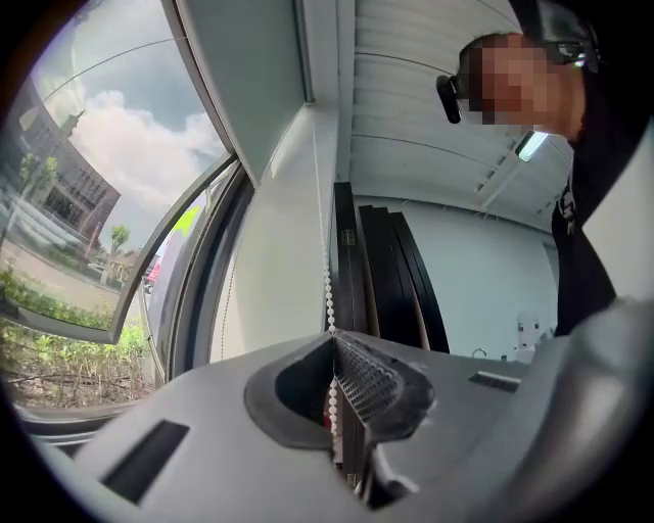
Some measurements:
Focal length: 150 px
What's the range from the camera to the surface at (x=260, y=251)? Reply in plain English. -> In this image, the depth of the surface at (x=260, y=251) is roughly 34.7cm.
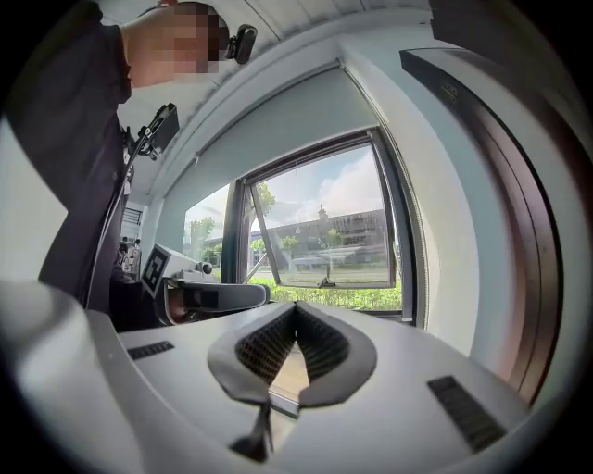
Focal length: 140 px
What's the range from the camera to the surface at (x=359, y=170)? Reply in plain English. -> In this image, the depth of the surface at (x=359, y=170) is roughly 65.6cm.
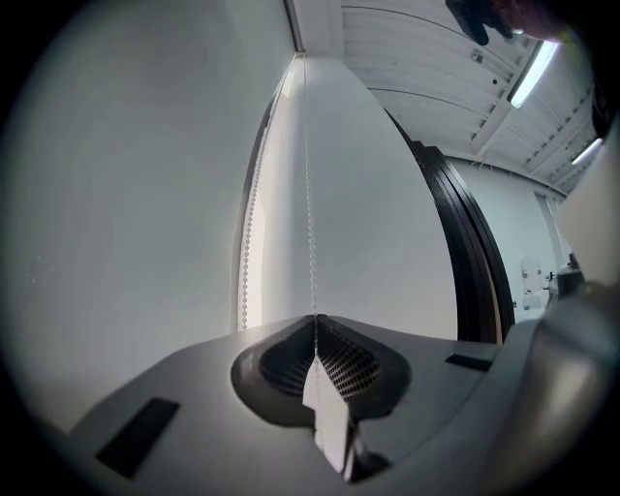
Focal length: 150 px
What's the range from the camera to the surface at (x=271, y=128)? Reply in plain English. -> In this image, the depth of the surface at (x=271, y=128) is roughly 23.0cm.
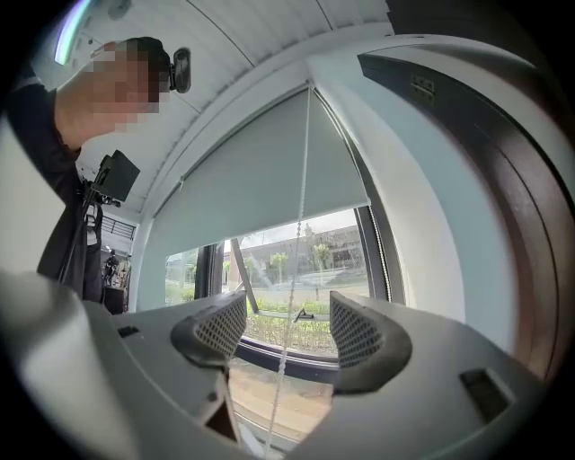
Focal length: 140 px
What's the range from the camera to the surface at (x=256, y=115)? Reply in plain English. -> In this image, the depth of the surface at (x=256, y=115) is roughly 88.8cm.
